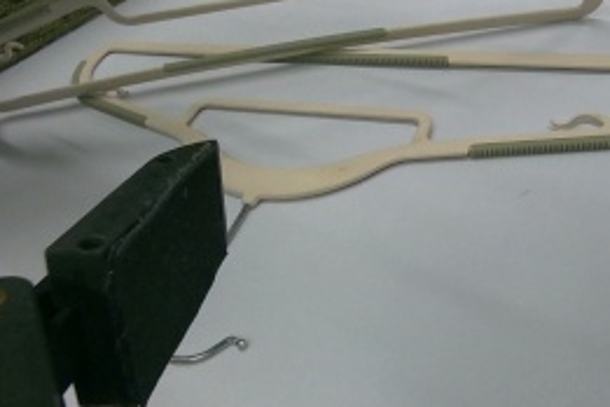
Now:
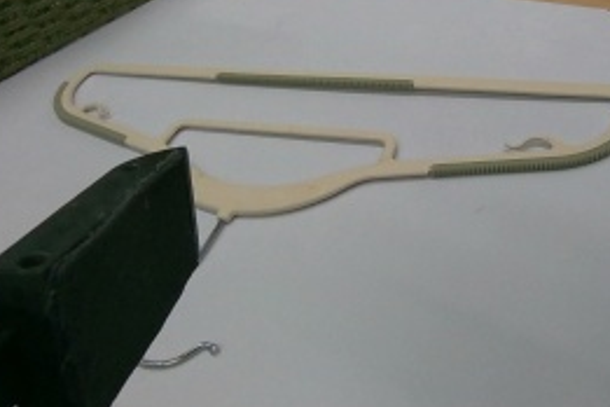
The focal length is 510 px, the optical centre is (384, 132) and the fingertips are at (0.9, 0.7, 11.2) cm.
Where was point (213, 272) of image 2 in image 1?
[241, 260]
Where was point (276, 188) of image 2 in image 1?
[304, 171]
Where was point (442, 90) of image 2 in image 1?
[481, 65]
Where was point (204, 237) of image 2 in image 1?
[230, 222]
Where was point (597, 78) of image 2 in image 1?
out of view
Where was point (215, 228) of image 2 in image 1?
[240, 213]
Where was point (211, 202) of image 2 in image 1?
[236, 186]
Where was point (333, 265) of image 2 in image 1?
[366, 253]
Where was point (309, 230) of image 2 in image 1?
[339, 215]
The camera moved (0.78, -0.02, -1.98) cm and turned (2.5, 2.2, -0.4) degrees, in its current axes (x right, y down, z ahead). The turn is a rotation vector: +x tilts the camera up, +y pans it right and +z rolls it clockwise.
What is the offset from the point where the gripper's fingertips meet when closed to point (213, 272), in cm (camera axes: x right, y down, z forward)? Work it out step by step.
In image 1: (241, 260)
Lens distortion: small, but the parallax is too slight for a reliable depth
Estimated depth: about 24.1 cm
Right of the camera = (x - centre x) * depth / focal length = (213 - 384) * 24.1 / 510 = -8.1 cm
Down from the camera = (y - centre y) * depth / focal length = (272 - 132) * 24.1 / 510 = 6.6 cm
From the fingertips = (right, down, depth) - fingertips = (-8.1, 6.6, 24.1) - (0.9, 0.7, 11.2) = (-9.0, 5.9, 12.9) cm
Between the fingers? no
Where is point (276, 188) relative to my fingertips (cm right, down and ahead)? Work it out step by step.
In image 1: (304, 171)
Lens distortion: small
Corrected for the turn = (304, 171) rotated by (-2.5, -2.2, 0.4) degrees = (283, 193)
Parallax in x = 283 - 276 = 7 px, too small to triangulate
Estimated depth: about 27.5 cm
Right of the camera = (x - centre x) * depth / focal length = (276 - 384) * 27.5 / 510 = -5.8 cm
Down from the camera = (y - centre y) * depth / focal length = (188 - 132) * 27.5 / 510 = 3.0 cm
From the fingertips = (right, down, depth) - fingertips = (-5.8, 3.0, 27.5) - (0.9, 0.7, 11.2) = (-6.7, 2.3, 16.3) cm
Between the fingers? no
